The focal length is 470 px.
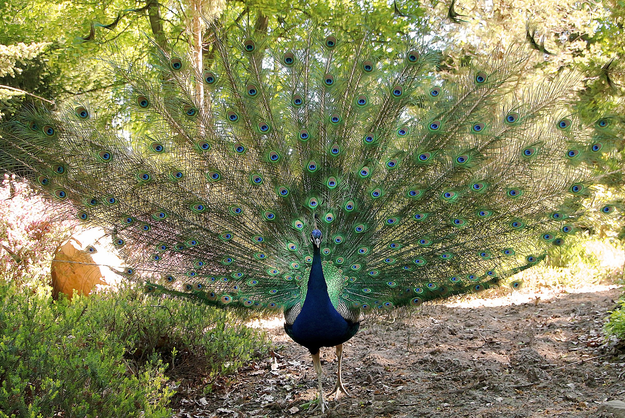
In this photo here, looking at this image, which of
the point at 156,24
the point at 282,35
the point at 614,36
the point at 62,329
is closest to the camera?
the point at 62,329

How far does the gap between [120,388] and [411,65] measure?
365 cm

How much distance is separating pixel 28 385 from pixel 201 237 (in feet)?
6.61

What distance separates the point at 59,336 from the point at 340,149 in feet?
9.63

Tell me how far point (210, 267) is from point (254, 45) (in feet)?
7.27

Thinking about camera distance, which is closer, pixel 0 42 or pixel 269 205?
pixel 269 205

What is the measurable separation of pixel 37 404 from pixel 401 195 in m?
3.36

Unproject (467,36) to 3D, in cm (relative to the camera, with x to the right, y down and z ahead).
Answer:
(277, -308, 833)

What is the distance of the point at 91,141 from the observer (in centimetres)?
436

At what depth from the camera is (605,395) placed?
406cm

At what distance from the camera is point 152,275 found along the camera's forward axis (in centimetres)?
467

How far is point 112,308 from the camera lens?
507 centimetres

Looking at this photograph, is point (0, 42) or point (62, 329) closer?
point (62, 329)

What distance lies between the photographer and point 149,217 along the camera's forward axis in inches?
180

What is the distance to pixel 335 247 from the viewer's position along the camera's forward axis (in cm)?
475

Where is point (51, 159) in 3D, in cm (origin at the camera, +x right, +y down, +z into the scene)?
(-241, -46, 430)

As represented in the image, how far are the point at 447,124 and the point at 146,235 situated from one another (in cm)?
309

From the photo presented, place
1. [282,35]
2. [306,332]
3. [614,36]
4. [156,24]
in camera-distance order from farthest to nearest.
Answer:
1. [156,24]
2. [614,36]
3. [282,35]
4. [306,332]

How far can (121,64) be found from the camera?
168 inches

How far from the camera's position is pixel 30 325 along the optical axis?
336 cm

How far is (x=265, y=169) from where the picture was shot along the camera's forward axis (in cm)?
470

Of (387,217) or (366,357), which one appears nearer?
(387,217)

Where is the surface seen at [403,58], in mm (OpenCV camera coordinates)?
(869, -1431, 4434)
